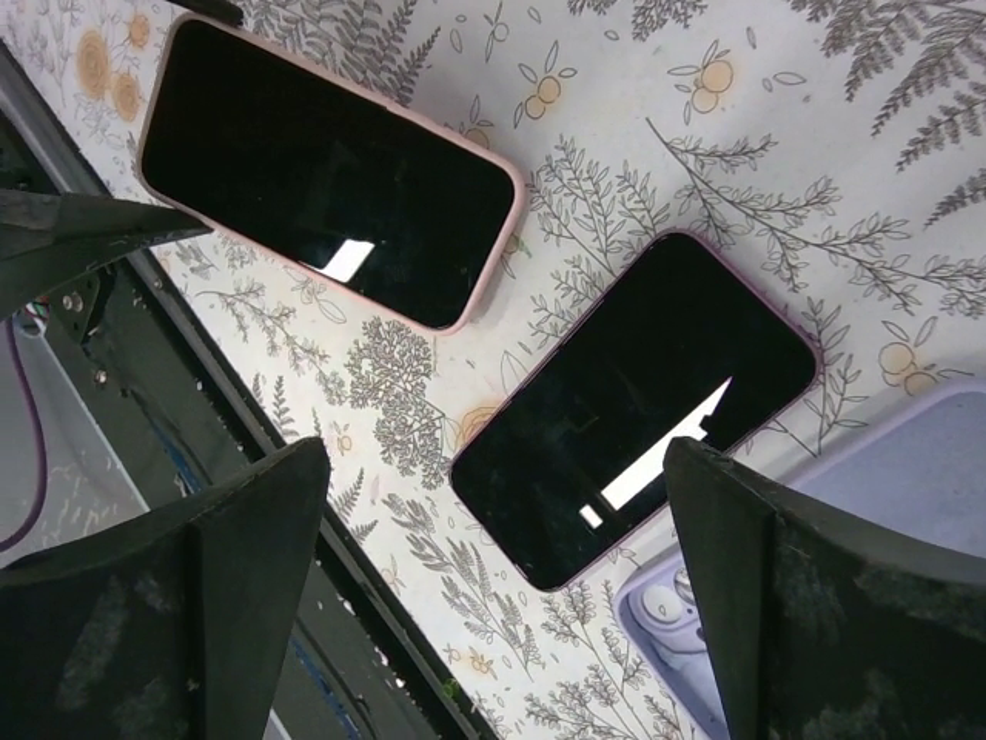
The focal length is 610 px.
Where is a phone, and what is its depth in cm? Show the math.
Location: (296, 161)
Opposite edges: (154, 92), (497, 257)
Apparent size = √((497 − 154)² + (257 − 92)²) = 381 px
Actual size ≈ 15.0 cm
Distance = focal length × actual size ÷ apparent size = 610 × 15.0 ÷ 381 = 24.0 cm
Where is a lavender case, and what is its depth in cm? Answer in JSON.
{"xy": [909, 474], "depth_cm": 18.2}
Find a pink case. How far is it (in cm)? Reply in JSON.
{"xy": [265, 45], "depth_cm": 22.4}
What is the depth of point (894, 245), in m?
0.178
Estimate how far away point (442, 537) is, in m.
0.291
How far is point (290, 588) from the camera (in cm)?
12.5
